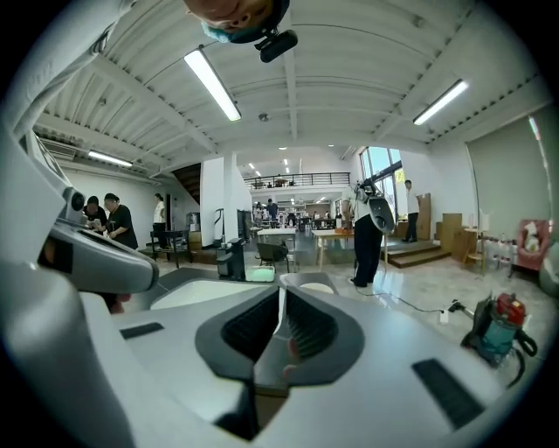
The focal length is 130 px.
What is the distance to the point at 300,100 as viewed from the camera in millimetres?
1329
